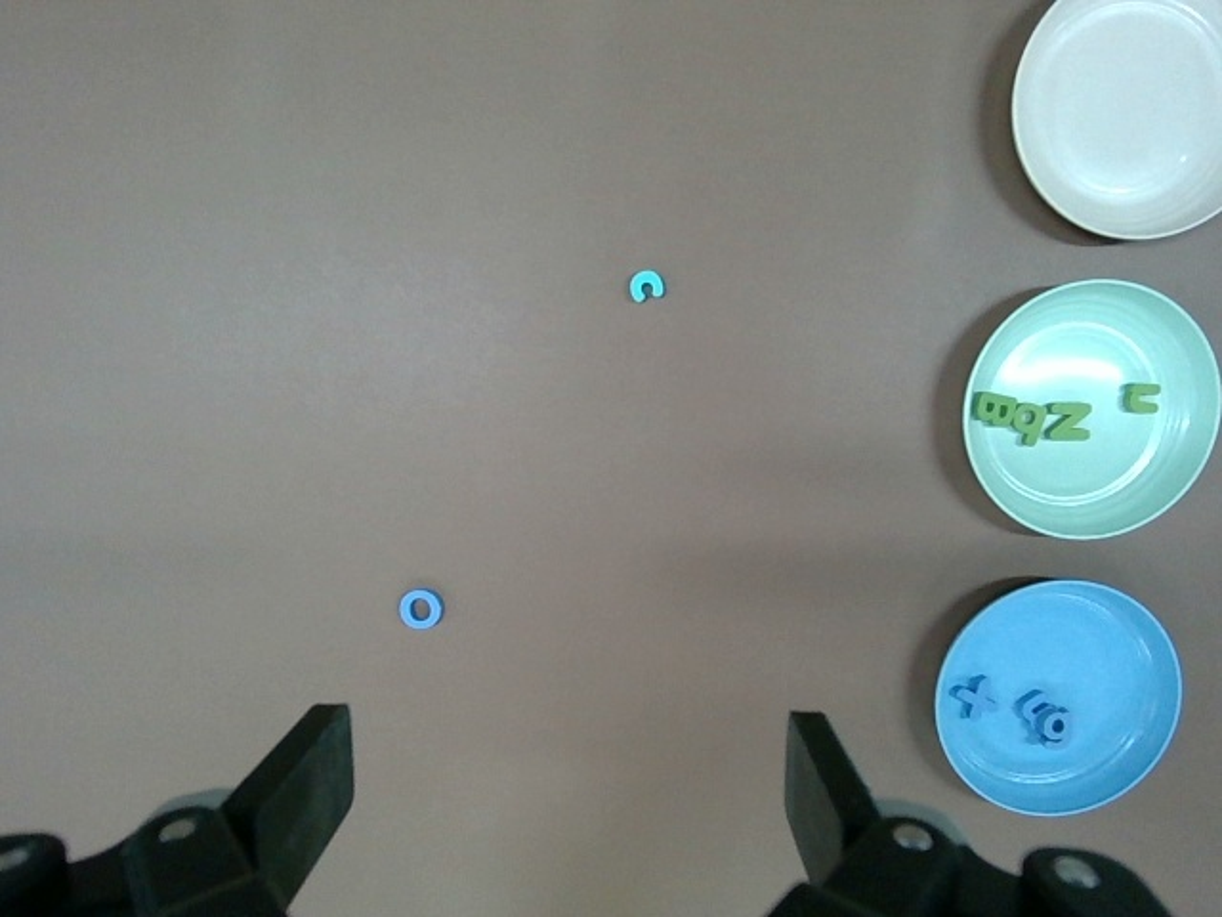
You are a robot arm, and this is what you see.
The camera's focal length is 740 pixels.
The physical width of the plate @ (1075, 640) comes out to 19.8 cm.
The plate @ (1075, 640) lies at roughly 59.9 cm from the camera.
